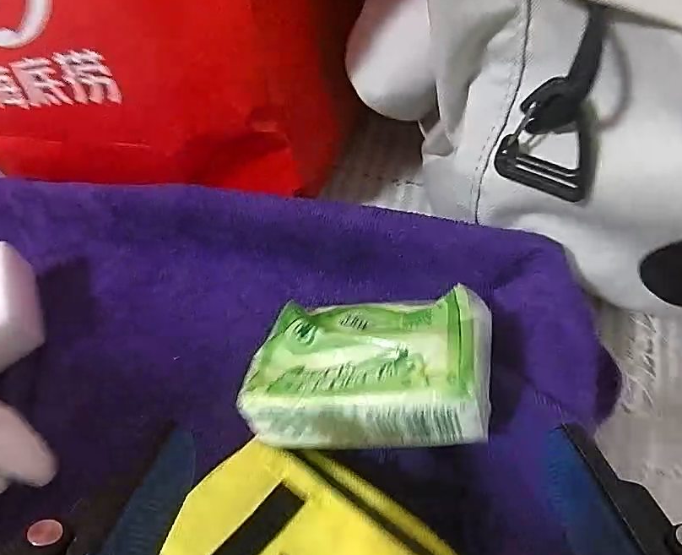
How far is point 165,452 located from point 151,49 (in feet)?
0.46

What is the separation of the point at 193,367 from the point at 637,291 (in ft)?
0.59

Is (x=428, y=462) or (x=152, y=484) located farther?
(x=428, y=462)

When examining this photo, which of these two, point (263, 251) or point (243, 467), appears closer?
point (243, 467)

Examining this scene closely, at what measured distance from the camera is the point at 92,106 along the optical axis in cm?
19.8

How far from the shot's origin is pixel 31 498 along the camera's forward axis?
0.595ft

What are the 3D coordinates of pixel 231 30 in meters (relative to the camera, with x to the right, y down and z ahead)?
(-0.037, -0.081, 0.156)

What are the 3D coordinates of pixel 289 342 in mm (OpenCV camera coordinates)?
(-17, 21, 168)

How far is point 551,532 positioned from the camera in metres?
0.13

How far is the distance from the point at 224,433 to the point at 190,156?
0.11 m

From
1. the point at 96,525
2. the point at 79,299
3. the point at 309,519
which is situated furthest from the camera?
the point at 79,299

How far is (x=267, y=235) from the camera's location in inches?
8.23

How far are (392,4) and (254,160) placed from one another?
84 mm

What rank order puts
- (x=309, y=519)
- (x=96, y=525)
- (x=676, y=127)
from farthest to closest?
(x=309, y=519) > (x=676, y=127) > (x=96, y=525)

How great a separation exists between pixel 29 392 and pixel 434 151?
21.1cm

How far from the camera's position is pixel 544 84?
14.4cm

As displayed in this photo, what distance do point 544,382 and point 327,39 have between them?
0.16 m

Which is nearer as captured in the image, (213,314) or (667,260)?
(667,260)

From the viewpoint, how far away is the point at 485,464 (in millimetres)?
147

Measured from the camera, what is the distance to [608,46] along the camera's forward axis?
0.13m

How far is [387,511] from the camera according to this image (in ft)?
0.49

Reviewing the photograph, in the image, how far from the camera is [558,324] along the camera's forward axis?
0.16 metres

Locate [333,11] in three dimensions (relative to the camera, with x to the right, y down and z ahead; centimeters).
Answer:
(-0.4, -11.2, 19.9)
